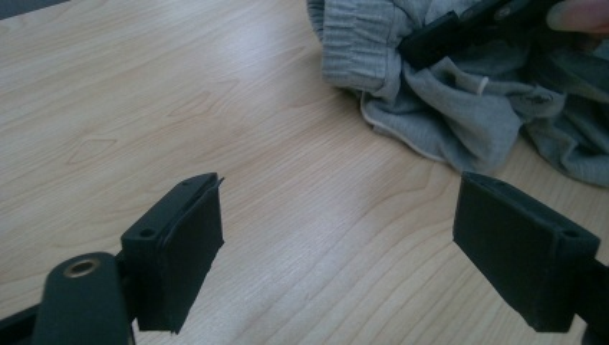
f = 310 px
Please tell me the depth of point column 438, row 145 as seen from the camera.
8.5 inches
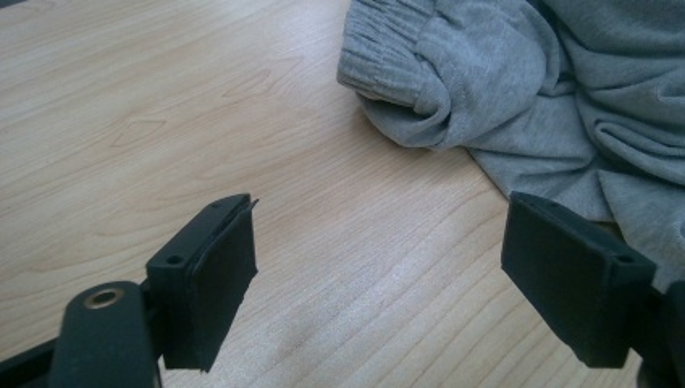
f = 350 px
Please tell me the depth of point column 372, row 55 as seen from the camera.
6.6 inches
